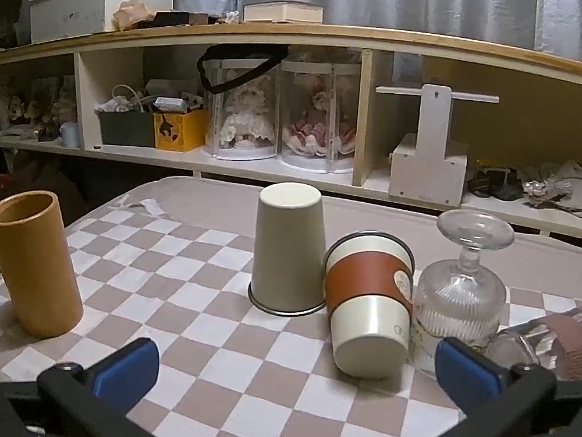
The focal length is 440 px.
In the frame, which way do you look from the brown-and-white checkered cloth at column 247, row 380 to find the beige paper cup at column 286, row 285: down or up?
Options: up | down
up
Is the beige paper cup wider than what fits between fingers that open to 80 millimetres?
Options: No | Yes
No
